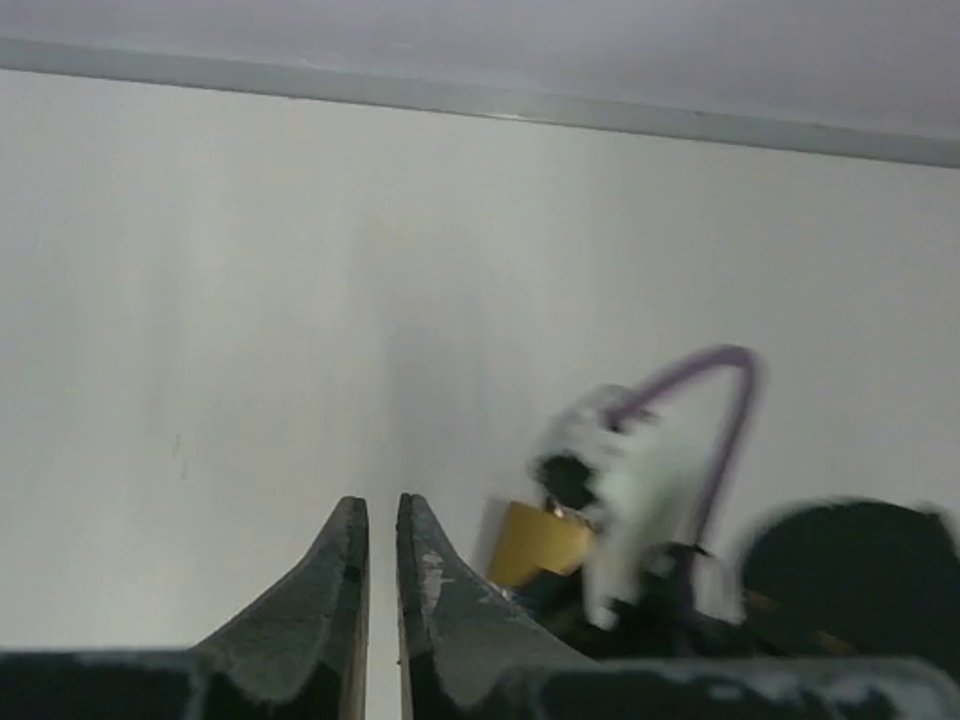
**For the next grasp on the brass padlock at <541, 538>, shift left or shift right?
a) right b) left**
a

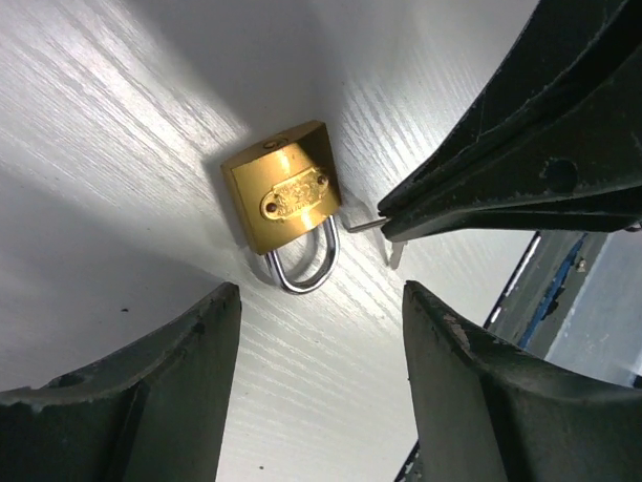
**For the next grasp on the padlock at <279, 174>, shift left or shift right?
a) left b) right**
a

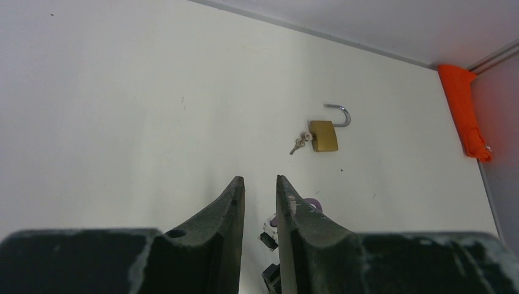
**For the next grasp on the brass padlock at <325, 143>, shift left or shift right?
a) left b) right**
b

